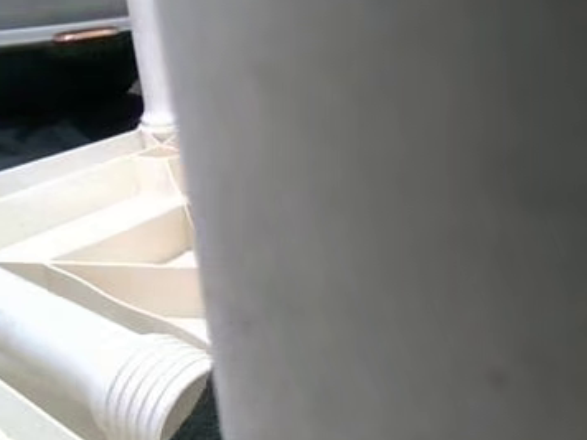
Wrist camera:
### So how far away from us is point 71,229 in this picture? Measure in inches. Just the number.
18.8

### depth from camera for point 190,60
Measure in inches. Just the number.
2.0

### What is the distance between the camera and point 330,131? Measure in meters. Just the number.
0.043

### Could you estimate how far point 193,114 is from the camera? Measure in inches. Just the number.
2.1

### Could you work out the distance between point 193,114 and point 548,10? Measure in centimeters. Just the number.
2.7

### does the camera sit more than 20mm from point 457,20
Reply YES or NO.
YES.

